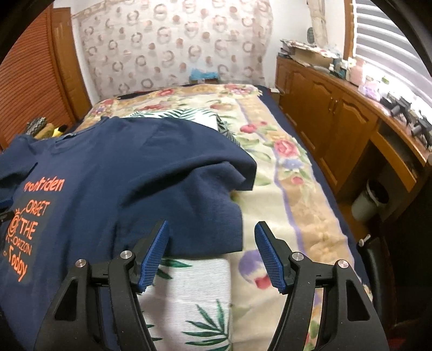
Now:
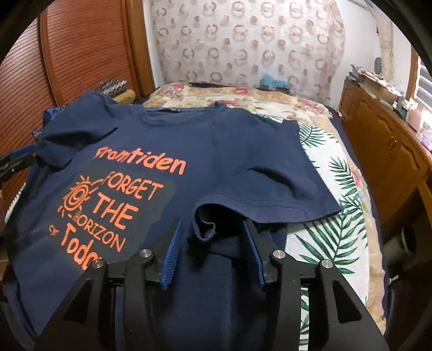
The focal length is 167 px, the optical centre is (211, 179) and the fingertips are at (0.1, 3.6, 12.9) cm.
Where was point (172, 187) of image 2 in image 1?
[54, 202]
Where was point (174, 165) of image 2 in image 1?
[58, 184]
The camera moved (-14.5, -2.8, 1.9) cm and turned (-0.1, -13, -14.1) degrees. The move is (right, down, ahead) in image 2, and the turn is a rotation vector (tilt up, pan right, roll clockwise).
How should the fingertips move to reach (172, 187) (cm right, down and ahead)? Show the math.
Same point in image 1: (54, 202)
Lens distortion: too large to triangulate
Depth ≈ 18.7 cm
Right of the camera = (x − centre x) × depth ÷ focal length = (172 − 211) × 18.7 ÷ 167 = -4.4 cm
Down from the camera = (y − centre y) × depth ÷ focal length = (187 − 179) × 18.7 ÷ 167 = 0.9 cm
Offset = (right, down, depth) − fingertips = (-4.4, 0.9, 18.7) − (0.1, 3.6, 12.9) = (-4.5, -2.7, 5.8) cm
Between the fingers? no
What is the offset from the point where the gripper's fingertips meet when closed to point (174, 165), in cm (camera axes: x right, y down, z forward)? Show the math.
Same point in image 1: (58, 184)
Lens distortion: too large to triangulate
Depth ≈ 21.3 cm
Right of the camera = (x − centre x) × depth ÷ focal length = (174 − 211) × 21.3 ÷ 167 = -4.7 cm
Down from the camera = (y − centre y) × depth ÷ focal length = (165 − 179) × 21.3 ÷ 167 = -1.8 cm
Offset = (right, down, depth) − fingertips = (-4.7, -1.8, 21.3) − (0.1, 3.6, 12.9) = (-4.8, -5.4, 8.4) cm
Between the fingers? no
